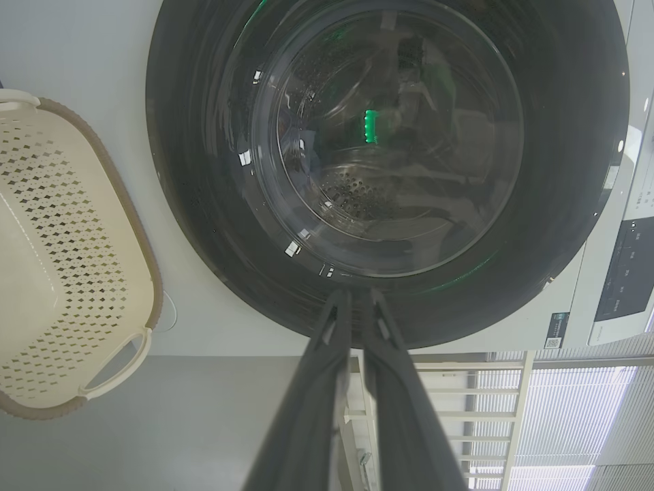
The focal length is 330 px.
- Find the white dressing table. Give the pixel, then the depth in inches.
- I don't see any white dressing table in this image.
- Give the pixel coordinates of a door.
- x=202, y=205
